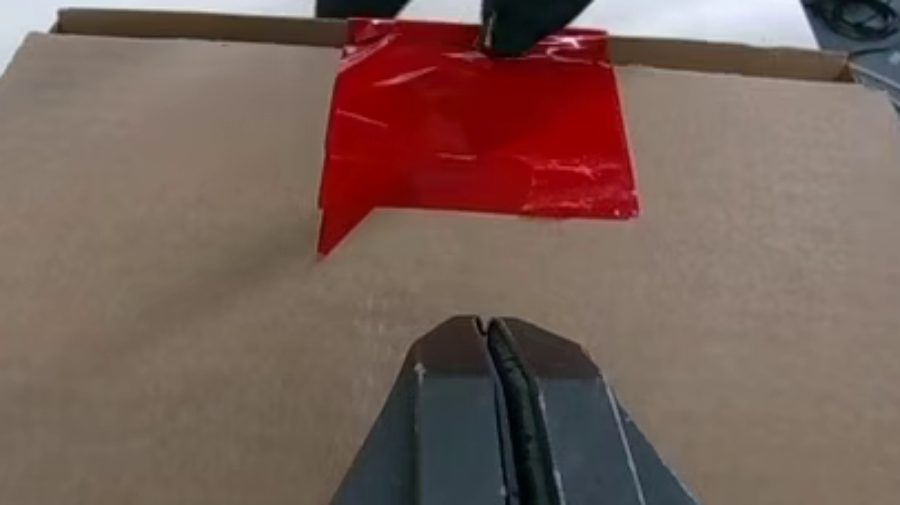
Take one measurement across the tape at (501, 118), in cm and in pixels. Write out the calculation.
Physical size ≈ 4.7 cm
Endpoints: (327, 139), (620, 105)
Size in pixels = √((620 - 327)² + (139 - 105)²) = 295 px
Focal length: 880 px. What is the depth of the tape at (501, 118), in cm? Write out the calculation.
Distance from the camera = focal length · physical size / size in pixels = 880 · 4.7 / 295 = 14.0 cm
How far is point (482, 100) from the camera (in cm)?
13.9
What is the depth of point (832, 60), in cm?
15.1
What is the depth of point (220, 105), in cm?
13.7
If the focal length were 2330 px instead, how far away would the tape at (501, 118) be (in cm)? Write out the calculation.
Distance from the camera = focal length · physical size / size in pixels = 2330 · 4.7 / 295 = 37.1 cm
